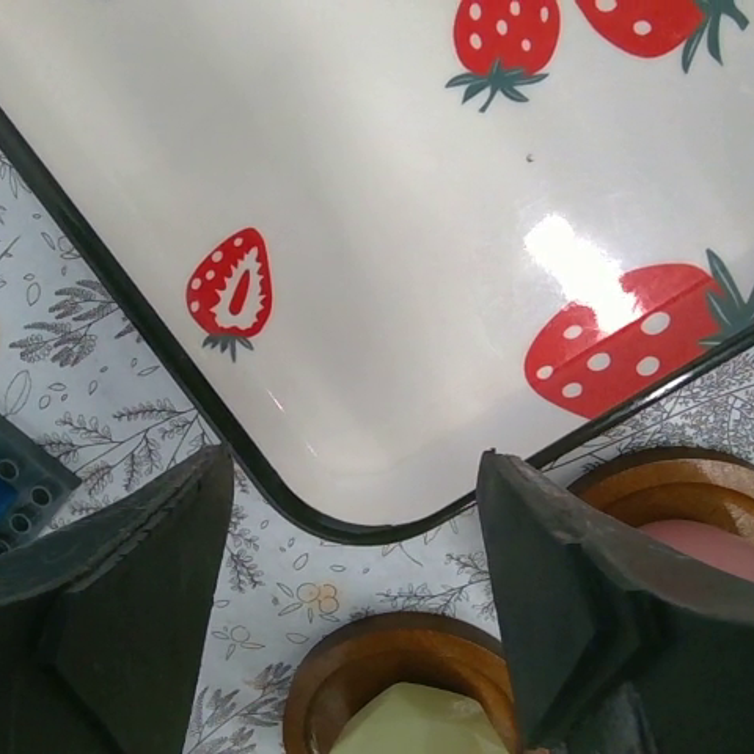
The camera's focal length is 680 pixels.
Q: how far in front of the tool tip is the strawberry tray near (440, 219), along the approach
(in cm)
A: 10
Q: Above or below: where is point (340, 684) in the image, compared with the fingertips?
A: below
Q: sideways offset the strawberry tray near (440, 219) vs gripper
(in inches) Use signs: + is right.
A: 1
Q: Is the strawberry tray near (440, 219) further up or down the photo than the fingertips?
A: up
